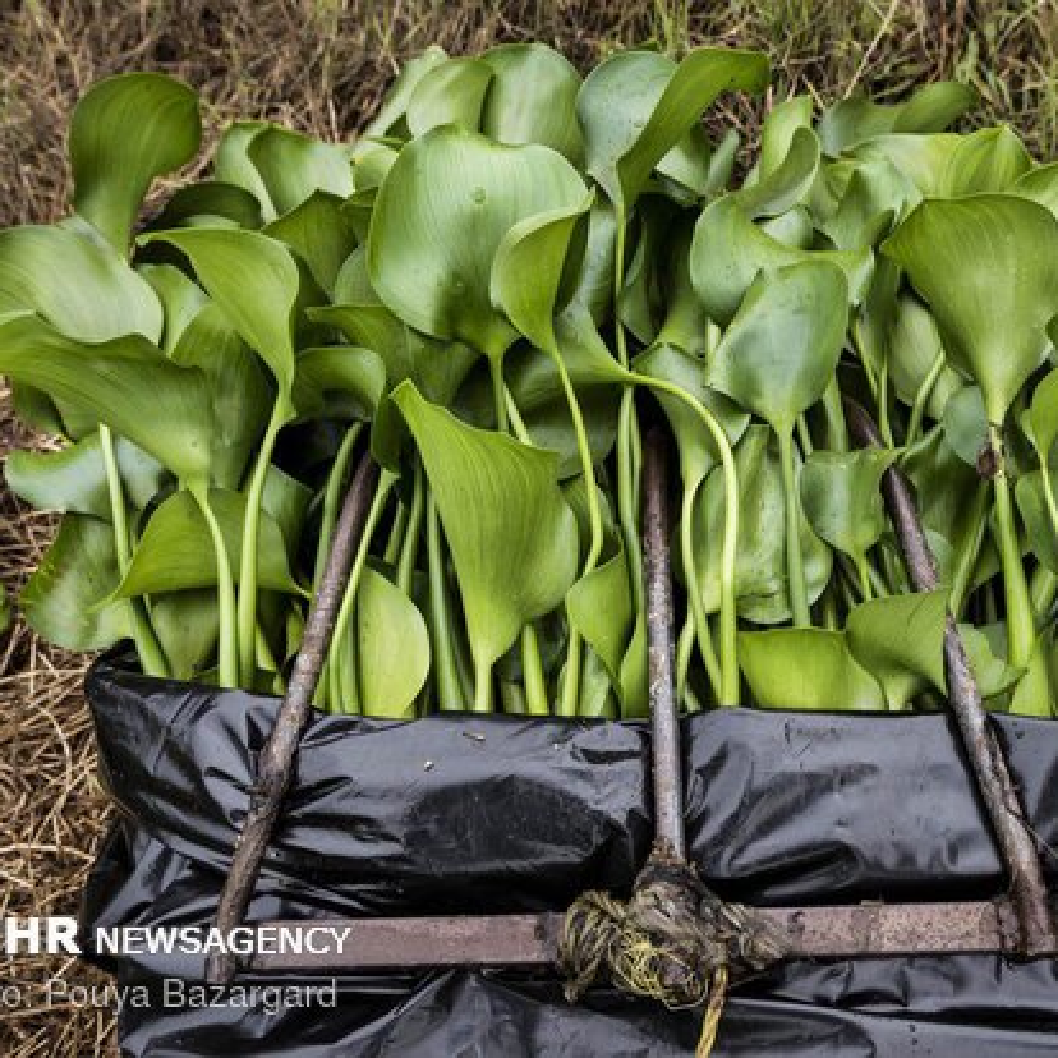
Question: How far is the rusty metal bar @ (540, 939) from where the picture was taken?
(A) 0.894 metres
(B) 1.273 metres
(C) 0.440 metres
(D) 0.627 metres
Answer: (A)

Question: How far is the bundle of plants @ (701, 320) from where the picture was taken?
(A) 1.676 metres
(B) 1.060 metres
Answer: (B)

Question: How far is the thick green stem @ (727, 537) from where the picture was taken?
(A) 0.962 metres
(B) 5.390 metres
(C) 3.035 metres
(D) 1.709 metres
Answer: (A)

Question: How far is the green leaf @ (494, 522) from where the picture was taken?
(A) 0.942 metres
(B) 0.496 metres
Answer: (A)

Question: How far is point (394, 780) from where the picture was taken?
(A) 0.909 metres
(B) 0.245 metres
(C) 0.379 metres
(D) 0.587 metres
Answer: (A)

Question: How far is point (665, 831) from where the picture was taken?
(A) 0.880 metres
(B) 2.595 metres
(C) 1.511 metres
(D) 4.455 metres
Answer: (A)

